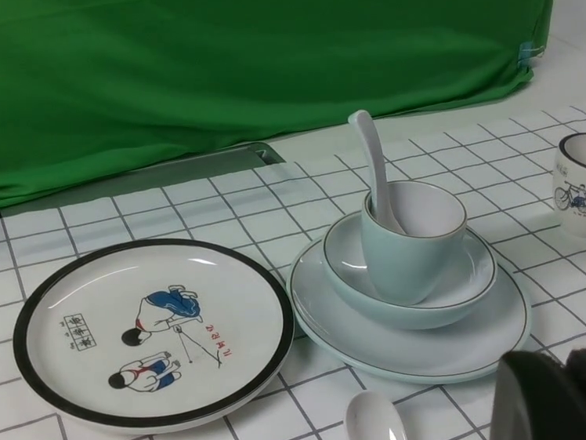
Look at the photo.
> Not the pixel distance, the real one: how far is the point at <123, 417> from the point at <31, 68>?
34.3 centimetres
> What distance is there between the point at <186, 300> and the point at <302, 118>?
31.3 centimetres
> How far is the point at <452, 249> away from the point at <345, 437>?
14.8 centimetres
